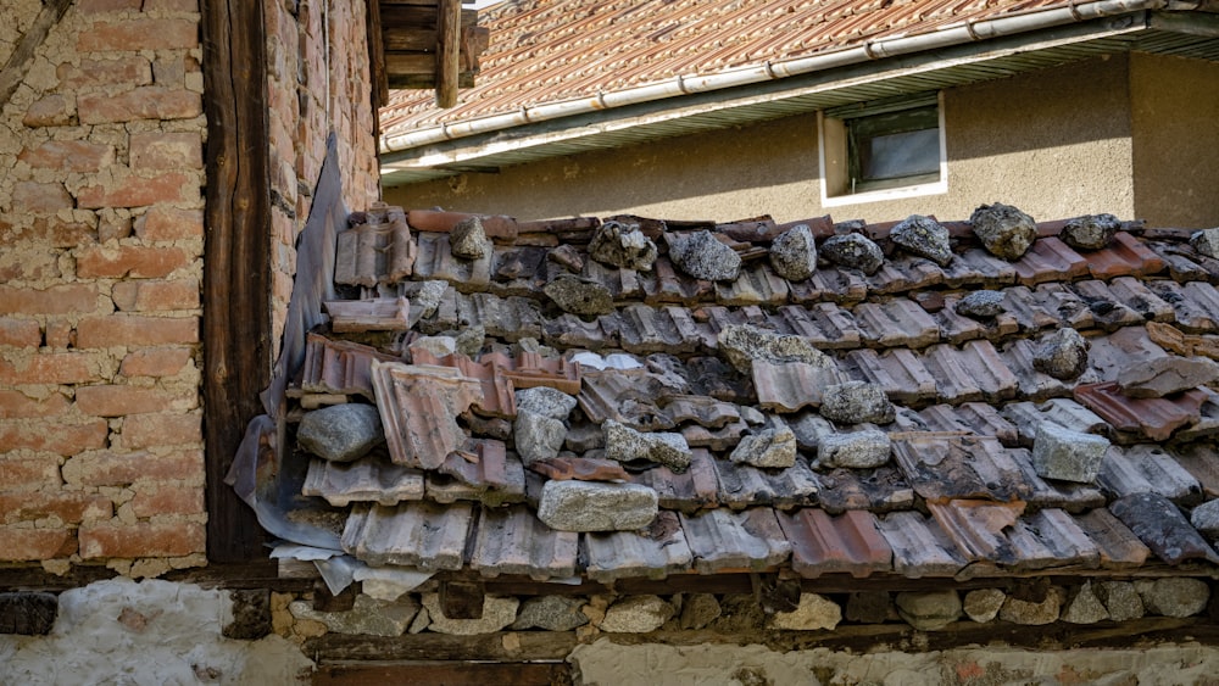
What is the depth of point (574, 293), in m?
3.99
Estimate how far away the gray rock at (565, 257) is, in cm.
418.2
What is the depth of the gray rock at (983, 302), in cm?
412.5
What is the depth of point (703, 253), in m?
4.24
